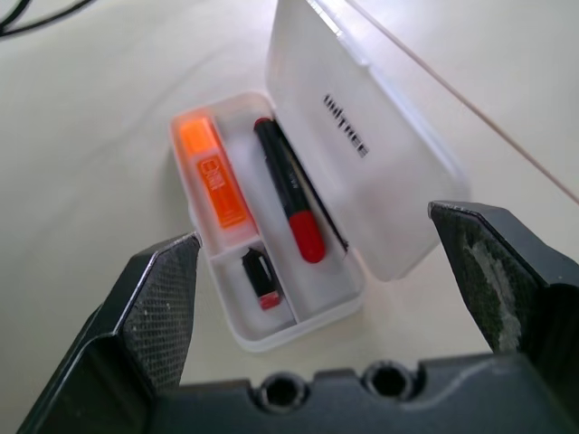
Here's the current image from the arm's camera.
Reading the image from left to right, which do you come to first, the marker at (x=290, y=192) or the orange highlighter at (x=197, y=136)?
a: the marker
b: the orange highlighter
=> b
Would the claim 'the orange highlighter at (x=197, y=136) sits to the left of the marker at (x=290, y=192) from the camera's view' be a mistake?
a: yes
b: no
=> b
